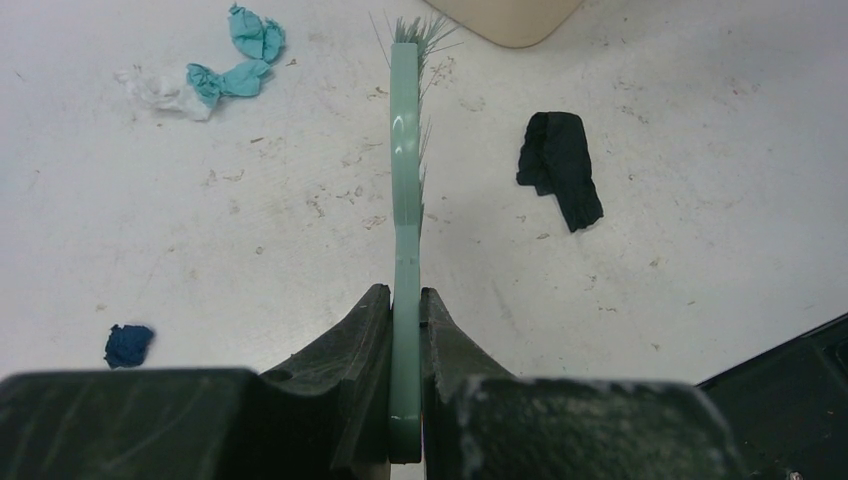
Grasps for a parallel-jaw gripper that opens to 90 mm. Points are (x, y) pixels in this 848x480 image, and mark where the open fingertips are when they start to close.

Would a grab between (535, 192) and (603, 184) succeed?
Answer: Yes

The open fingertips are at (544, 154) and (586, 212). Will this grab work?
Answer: No

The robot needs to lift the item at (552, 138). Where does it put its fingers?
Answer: [[526, 190], [605, 156]]

